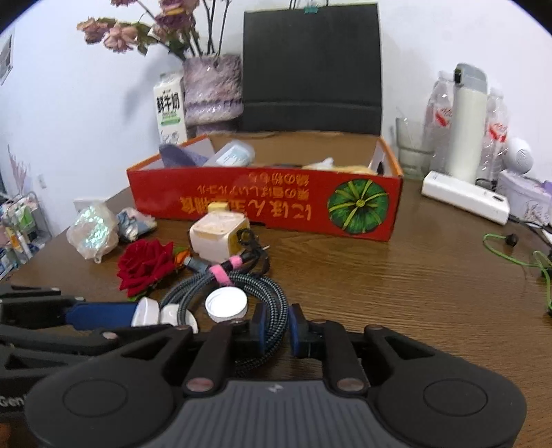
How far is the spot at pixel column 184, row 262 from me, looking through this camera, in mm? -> about 217 millimeters
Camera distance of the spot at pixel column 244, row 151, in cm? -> about 32.4 centimeters
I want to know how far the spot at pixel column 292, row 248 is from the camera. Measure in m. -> about 0.249 meters
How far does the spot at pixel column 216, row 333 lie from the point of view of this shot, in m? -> about 0.087 meters
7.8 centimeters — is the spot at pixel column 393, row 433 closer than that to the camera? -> yes
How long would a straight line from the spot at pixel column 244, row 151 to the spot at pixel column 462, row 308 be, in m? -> about 0.308 meters
